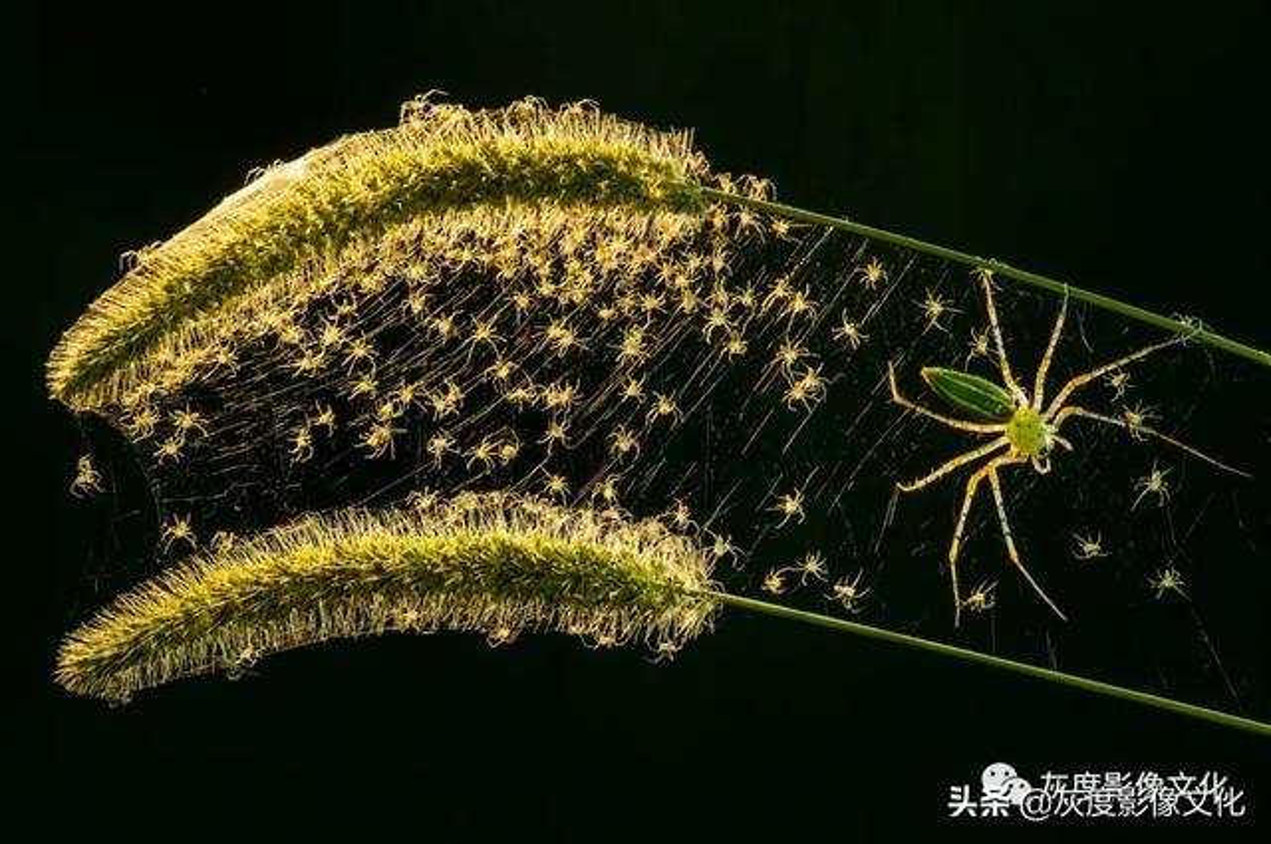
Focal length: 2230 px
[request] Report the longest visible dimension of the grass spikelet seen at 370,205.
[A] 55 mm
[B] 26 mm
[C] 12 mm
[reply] [A]
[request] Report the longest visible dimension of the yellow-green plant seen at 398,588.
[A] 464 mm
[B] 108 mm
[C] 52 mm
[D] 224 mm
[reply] [C]
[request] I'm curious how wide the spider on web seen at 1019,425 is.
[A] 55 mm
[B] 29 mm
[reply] [B]
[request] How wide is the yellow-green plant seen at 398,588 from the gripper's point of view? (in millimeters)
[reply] 10 mm
